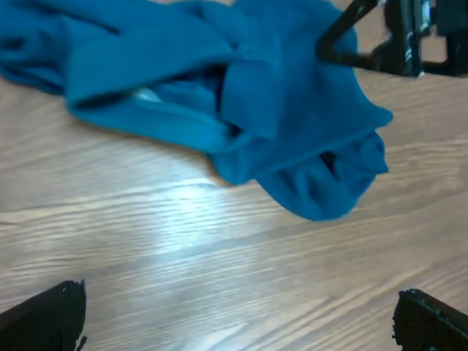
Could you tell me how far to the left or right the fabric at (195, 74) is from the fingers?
left: 4.6 centimetres
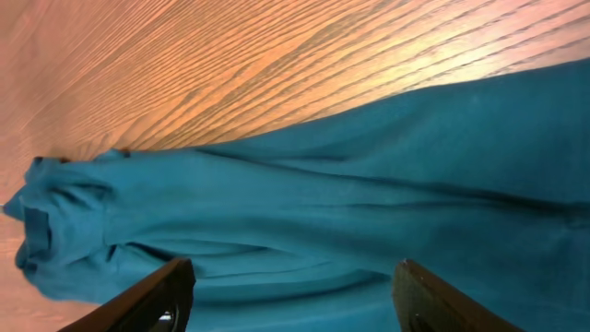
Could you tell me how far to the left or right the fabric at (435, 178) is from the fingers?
right: 9.1 centimetres
